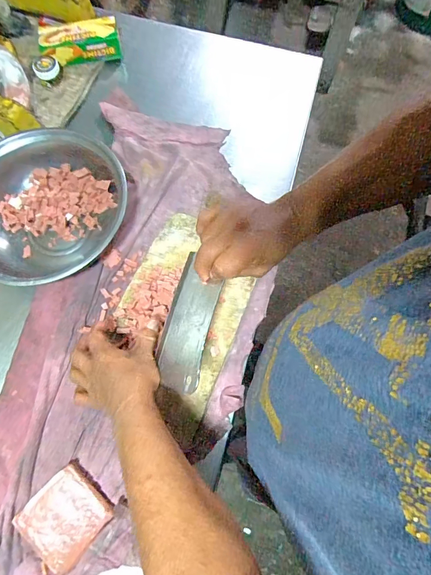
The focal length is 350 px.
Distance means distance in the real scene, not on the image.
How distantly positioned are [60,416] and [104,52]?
0.715 metres

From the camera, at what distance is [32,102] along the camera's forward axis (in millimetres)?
698

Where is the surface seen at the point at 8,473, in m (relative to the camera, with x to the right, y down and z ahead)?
(-0.303, 0.272, 0.497)

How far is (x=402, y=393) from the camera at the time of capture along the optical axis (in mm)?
201

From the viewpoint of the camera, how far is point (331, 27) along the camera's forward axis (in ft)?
5.066

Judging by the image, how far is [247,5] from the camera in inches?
65.64

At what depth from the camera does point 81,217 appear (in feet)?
2.029

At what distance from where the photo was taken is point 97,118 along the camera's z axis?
0.675 metres

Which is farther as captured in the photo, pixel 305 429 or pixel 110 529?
pixel 110 529

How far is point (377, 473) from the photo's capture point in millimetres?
189

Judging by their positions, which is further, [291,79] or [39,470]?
[291,79]

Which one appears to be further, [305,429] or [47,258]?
[47,258]

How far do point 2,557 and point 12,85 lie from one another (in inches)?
31.22

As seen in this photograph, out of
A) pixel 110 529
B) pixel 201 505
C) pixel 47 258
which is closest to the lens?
pixel 201 505

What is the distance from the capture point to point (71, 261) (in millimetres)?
604

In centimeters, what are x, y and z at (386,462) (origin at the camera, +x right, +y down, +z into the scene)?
(9.0, 9.3, 18.8)

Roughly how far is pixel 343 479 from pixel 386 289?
0.138 m

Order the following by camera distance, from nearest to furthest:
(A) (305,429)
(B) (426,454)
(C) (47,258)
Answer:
(B) (426,454), (A) (305,429), (C) (47,258)

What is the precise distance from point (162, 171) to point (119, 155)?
87 millimetres

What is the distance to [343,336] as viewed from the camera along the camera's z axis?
28.7cm

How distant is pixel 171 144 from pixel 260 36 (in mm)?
1599

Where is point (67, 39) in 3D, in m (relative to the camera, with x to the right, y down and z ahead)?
(-0.296, -0.493, 0.681)

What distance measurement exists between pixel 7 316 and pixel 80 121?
0.397 meters
